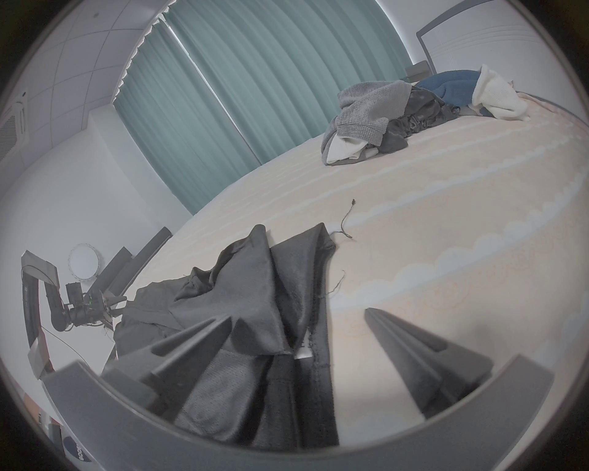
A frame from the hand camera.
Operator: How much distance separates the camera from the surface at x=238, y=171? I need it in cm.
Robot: around 171.3 cm
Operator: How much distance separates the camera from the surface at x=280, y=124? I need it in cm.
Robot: around 127.8 cm
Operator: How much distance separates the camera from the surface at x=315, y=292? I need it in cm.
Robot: around 11.1 cm
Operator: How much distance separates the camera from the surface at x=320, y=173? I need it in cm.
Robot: around 30.3 cm
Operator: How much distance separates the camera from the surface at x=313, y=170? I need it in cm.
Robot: around 34.8 cm
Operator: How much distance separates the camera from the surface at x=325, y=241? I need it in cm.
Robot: around 14.2 cm
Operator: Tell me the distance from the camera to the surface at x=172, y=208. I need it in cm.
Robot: around 206.9 cm
